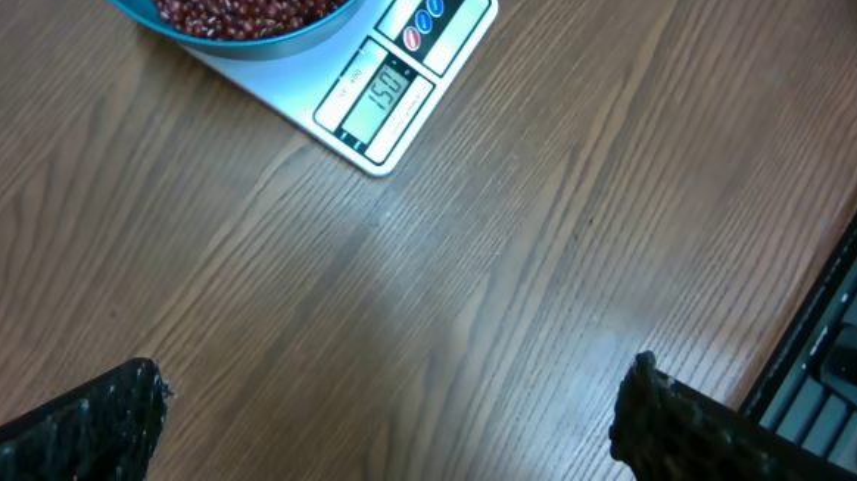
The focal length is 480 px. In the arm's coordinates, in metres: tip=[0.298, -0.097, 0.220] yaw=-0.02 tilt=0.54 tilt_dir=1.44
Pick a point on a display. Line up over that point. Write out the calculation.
Display: at (385, 94)
Going straight down, the gripper lands at: (372, 294)
Error right in the picture: about 0.005 m
Error up in the picture: about 0.132 m
Picture right, in the arm's axes = (cos(yaw), sin(yaw)) = (cos(-0.02), sin(-0.02)) = (1.000, -0.020)
Picture up, in the arm's axes = (-sin(yaw), cos(yaw)) = (0.020, 1.000)
Move = error right * picture right + error up * picture up = 0.005 * (1.000, -0.020) + 0.132 * (0.020, 1.000) = (0.008, 0.132) m
New position = tip + move = (0.298, -0.097) + (0.008, 0.132) = (0.306, 0.035) m
Length of the move = sqrt(0.008^2 + 0.132^2) = 0.132 m
Already lined up (within 0.02 m)? 0.132 >= 0.02, so no
